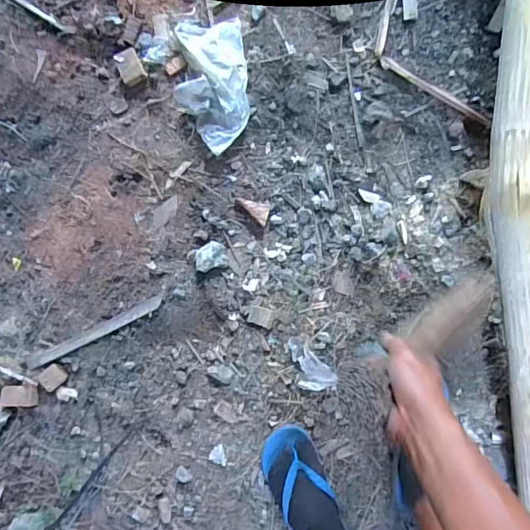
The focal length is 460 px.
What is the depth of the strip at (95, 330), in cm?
84.4
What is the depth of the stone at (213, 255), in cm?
83.5
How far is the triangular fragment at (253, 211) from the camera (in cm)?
84.1
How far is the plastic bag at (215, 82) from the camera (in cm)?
82.1
